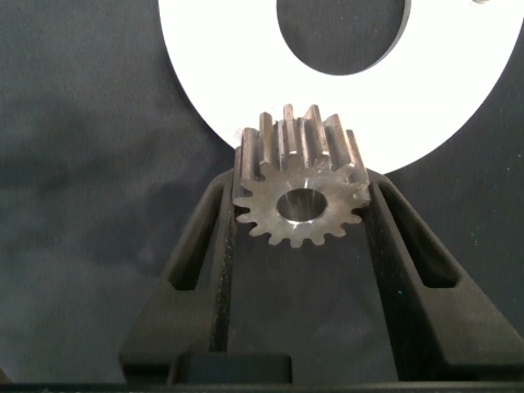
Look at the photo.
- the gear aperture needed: 3.8 centimeters
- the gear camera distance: 10.0 centimeters
